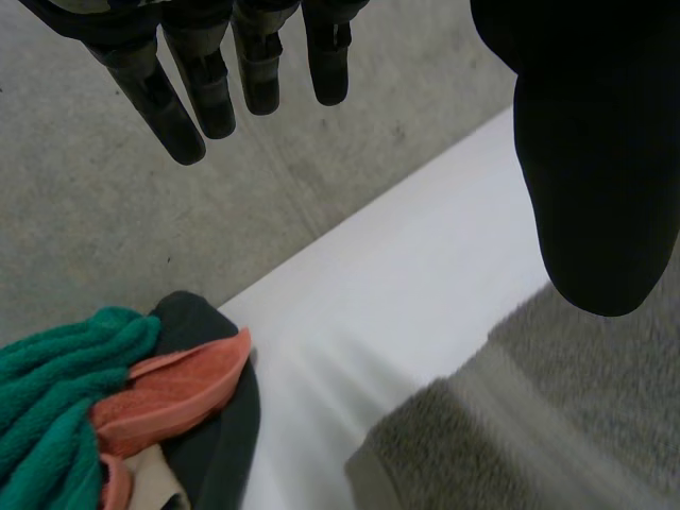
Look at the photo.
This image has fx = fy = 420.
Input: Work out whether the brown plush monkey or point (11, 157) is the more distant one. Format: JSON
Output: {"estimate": null}
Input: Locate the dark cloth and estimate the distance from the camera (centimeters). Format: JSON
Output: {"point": [213, 446], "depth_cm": 30.6}
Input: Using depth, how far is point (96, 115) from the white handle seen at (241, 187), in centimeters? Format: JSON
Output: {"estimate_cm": null}
